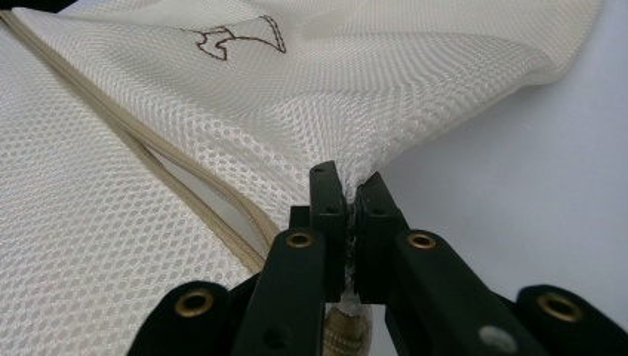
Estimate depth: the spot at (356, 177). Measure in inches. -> Approximately 4 inches
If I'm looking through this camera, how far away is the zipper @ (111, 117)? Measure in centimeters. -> Approximately 18 centimeters
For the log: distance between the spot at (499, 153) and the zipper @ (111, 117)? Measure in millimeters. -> Approximately 233 millimeters
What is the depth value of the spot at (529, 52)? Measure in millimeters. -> Approximately 175 millimeters
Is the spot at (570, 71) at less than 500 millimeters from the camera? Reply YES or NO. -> YES
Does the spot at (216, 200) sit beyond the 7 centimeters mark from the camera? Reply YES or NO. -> YES
